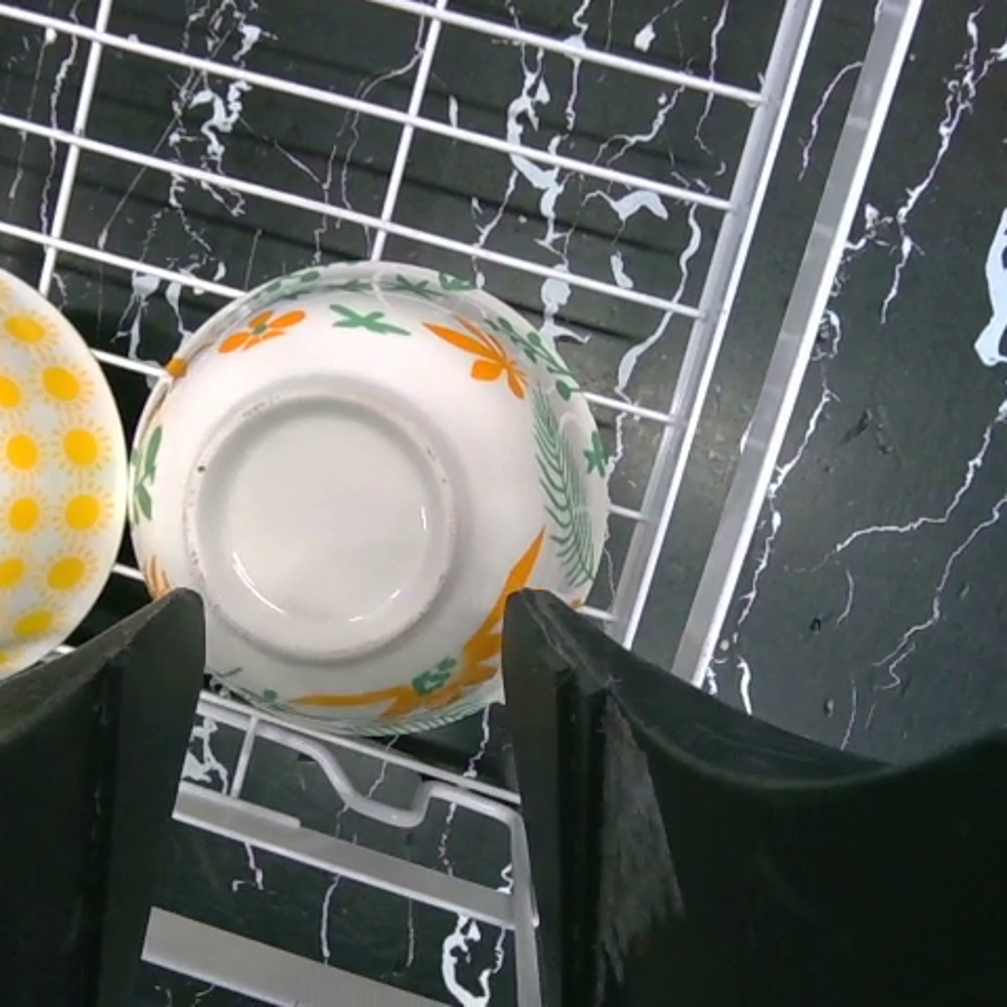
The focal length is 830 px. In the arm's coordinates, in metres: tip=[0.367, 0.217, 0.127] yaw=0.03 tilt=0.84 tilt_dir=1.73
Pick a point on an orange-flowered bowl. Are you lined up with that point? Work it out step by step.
Orange-flowered bowl: pixel (324, 517)
Going straight down, the gripper lands at: (364, 593)
Offset right in the image ≈ -0.008 m
Offset up in the image ≈ 0.015 m
Image right, in the arm's axes = (cos(yaw), sin(yaw)) = (cos(0.03), sin(0.03)) = (1.000, 0.030)
Image up, in the arm's axes = (-sin(yaw), cos(yaw)) = (-0.030, 1.000)
Move = offset right · image right + offset up · image up = -0.008 · (1.000, 0.030) + 0.015 · (-0.030, 1.000) = (-0.008, 0.015) m
New position = tip + move = (0.367, 0.217) + (-0.008, 0.015) = (0.359, 0.232) m
Length of the move = √((-0.008)² + 0.015²) = 0.017 m
Lined up (within 0.02 m)? 0.017 < 0.02, so yes
